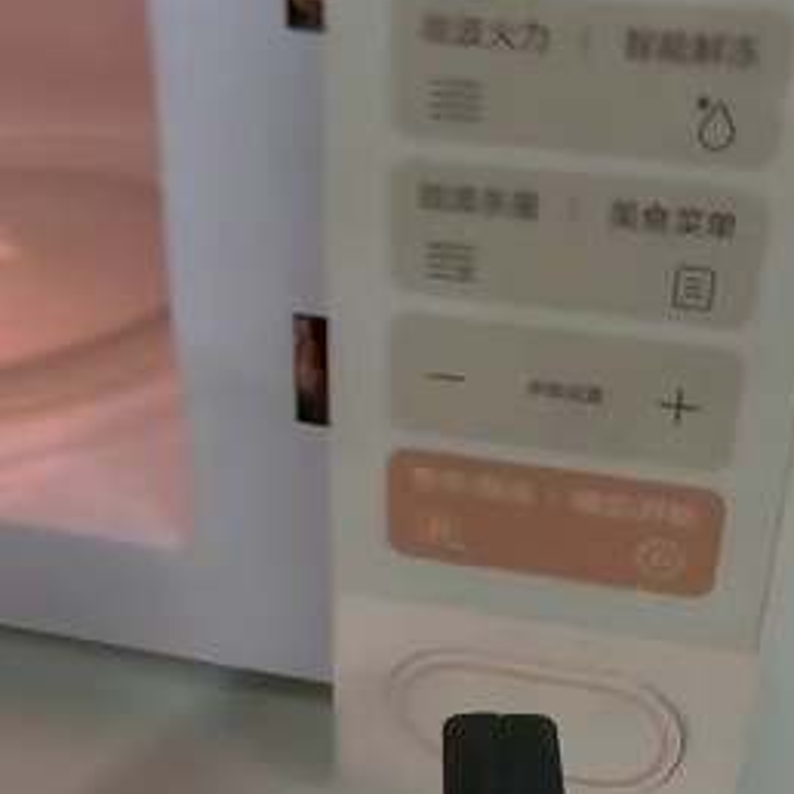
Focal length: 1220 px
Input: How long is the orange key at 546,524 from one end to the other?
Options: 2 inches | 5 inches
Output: 2 inches
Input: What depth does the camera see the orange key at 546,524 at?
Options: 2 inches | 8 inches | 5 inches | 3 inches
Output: 8 inches
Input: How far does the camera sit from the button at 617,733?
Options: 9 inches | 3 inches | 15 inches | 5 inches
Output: 9 inches
